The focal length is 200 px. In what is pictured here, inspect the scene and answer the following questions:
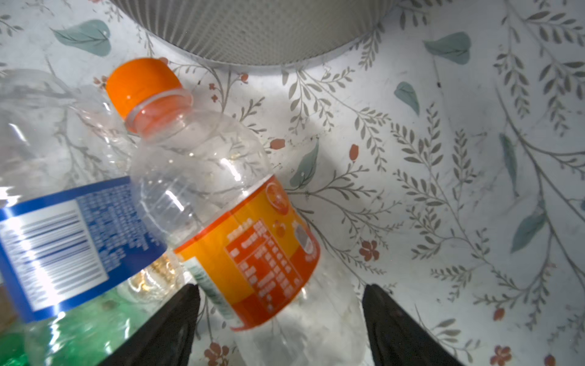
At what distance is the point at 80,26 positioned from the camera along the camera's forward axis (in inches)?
4.80

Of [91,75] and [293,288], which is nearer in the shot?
[293,288]

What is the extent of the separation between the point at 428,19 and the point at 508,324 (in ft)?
0.676

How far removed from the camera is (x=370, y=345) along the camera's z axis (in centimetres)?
9.2

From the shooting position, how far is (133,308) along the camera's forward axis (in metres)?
0.138

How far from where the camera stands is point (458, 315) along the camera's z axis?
147mm

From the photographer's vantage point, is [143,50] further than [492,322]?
No

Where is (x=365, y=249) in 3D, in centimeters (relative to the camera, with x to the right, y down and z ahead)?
(5.6, 4.5, 14.0)

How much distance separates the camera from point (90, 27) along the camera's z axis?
0.401 feet

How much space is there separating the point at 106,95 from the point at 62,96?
2.6cm

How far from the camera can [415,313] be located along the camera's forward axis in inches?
5.72

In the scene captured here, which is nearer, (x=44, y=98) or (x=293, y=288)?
(x=293, y=288)

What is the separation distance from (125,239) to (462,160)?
200 mm

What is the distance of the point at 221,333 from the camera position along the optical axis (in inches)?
5.58

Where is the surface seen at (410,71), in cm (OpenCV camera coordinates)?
(8.2, -6.5, 13.1)

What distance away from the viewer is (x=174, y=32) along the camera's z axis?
0.123 m

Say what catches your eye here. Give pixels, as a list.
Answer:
- orange-capped bottle (221,189)

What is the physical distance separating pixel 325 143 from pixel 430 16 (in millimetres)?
99
